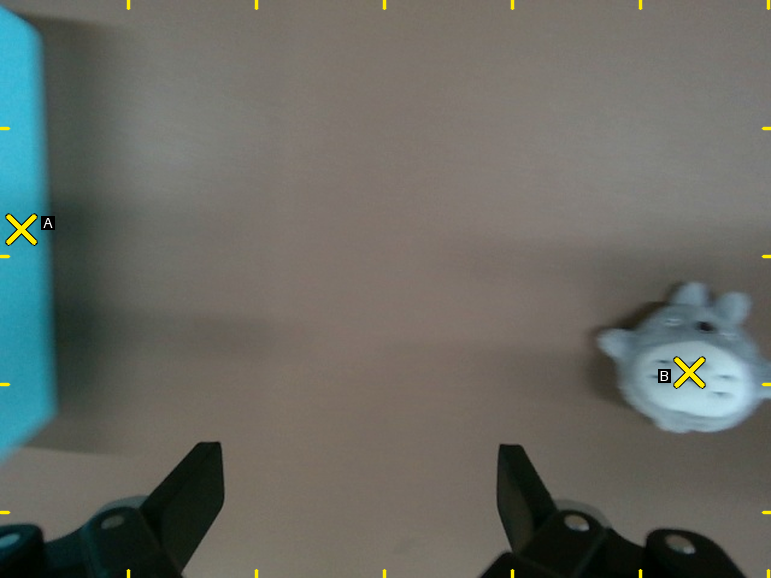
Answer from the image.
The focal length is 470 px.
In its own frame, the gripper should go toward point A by two hundred forty-six millimetres to the left and ninety-three millimetres up.
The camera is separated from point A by three hundred twenty-two millimetres.
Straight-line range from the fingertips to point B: two hundred seventy-nine millimetres.
